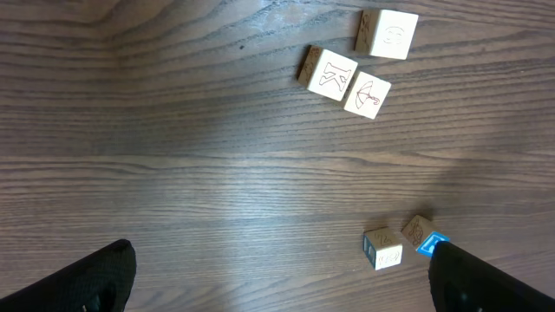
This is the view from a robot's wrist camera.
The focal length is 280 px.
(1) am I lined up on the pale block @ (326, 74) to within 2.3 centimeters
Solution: No.
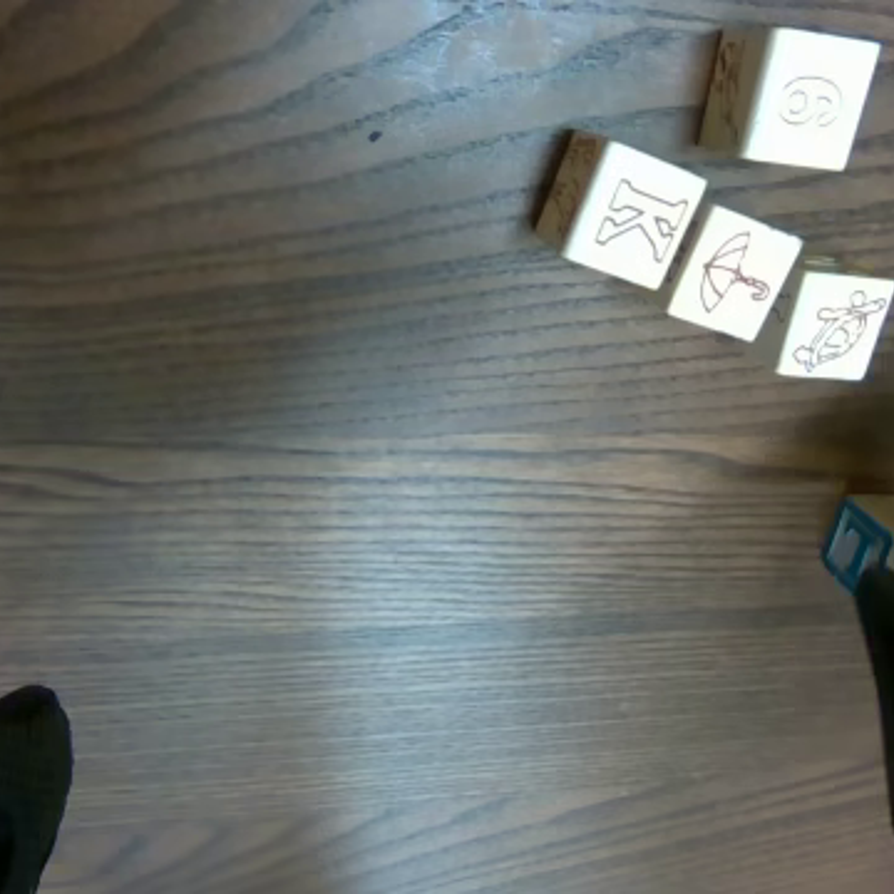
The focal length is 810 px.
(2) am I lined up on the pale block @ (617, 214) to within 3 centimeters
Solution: No.
